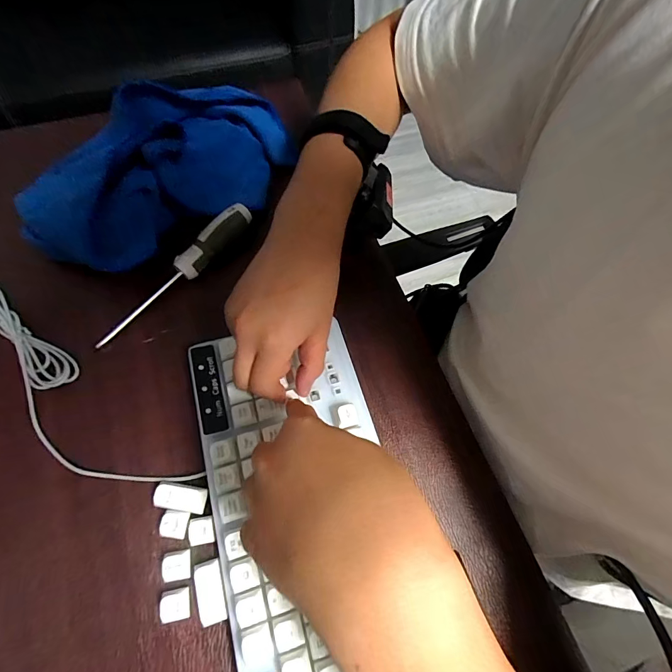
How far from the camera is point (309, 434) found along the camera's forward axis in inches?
6.78

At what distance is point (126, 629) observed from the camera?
24.3 cm

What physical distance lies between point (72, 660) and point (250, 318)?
248 millimetres

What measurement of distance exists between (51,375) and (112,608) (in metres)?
0.180

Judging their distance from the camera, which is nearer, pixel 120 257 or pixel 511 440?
pixel 511 440

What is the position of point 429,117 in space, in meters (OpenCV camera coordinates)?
(0.079, -0.184, 0.312)

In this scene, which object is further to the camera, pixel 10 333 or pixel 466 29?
pixel 10 333

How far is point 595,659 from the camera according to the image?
1.915 ft

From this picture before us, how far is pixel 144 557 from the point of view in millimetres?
259

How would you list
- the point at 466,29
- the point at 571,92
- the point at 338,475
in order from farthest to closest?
the point at 466,29, the point at 571,92, the point at 338,475

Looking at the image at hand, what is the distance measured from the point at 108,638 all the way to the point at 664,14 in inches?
18.15

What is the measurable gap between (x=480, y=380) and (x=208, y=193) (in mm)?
311

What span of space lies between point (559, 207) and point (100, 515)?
0.366 metres

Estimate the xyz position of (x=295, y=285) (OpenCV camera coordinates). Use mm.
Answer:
(-26, -33, 240)

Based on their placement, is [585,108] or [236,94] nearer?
[585,108]

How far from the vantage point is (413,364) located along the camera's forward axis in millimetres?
346

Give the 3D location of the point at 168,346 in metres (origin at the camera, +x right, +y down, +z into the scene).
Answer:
(-0.149, 0.009, 0.328)

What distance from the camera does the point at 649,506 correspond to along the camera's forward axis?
177 millimetres

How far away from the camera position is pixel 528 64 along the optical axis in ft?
0.758

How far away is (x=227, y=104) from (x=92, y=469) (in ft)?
1.153

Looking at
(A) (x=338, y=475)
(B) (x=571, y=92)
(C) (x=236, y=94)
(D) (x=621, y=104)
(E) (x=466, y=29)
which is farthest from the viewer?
(C) (x=236, y=94)

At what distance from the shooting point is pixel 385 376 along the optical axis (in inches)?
12.79

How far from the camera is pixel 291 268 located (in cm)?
24.1
